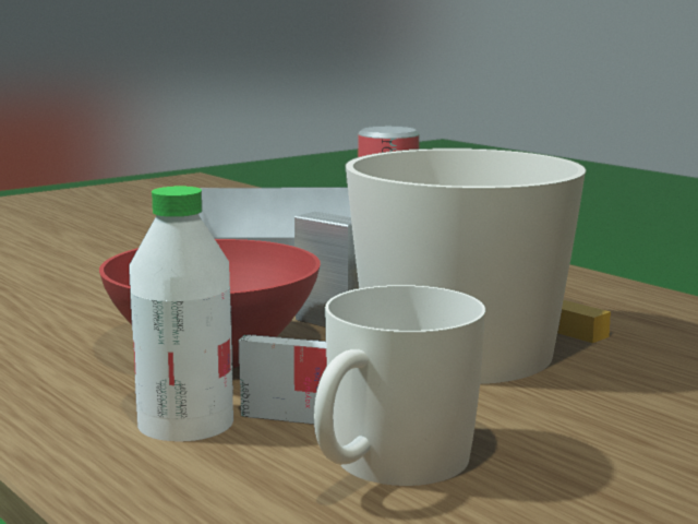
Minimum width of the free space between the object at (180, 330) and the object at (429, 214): 4.7 inches
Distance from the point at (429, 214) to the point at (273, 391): 6.1 inches
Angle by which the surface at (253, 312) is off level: 65°
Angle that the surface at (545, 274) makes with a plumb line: 7°
